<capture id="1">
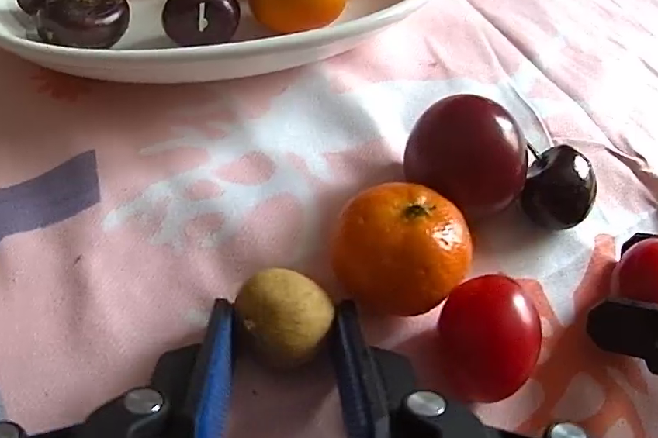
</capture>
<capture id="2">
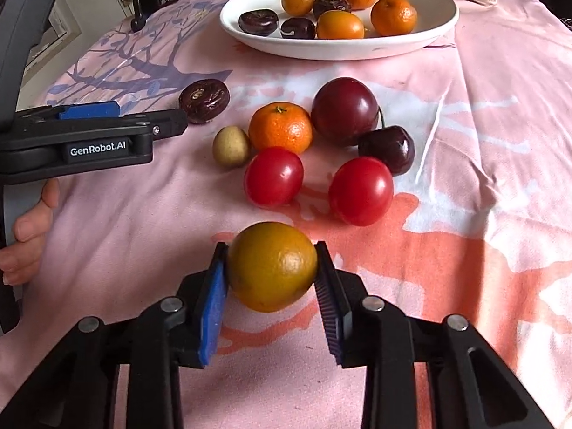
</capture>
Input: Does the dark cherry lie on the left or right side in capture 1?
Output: right
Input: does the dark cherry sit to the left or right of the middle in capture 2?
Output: right
